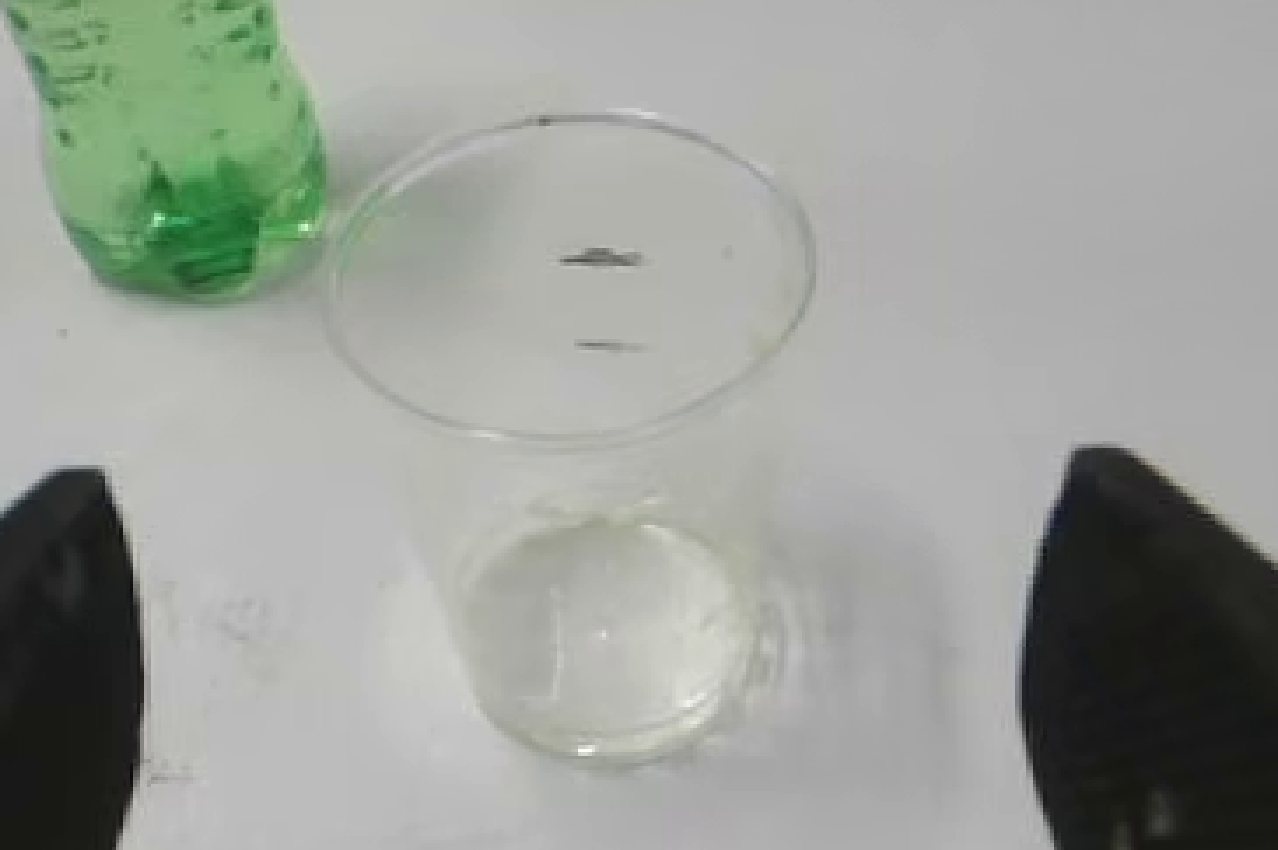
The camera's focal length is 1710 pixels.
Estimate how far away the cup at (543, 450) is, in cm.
29.0
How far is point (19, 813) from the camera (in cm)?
9.7
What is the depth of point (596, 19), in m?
0.460
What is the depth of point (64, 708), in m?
0.103
